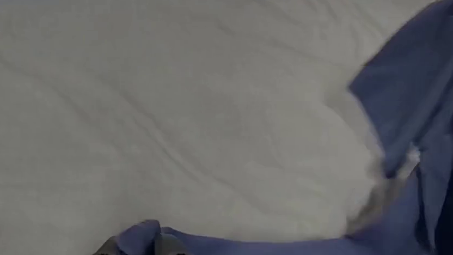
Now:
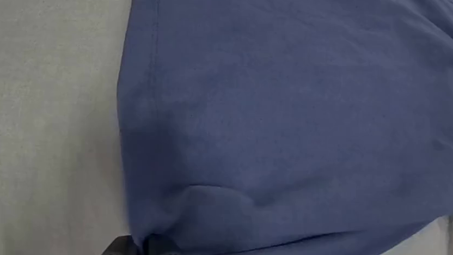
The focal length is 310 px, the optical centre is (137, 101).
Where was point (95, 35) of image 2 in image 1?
out of view
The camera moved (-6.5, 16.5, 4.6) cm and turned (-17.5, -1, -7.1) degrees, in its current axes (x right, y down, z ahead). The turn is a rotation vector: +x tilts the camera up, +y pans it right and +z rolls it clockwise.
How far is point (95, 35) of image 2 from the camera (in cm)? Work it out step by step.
Match in image 1: out of view, so can't triangulate
Estimated depth ≈ 20.3 cm
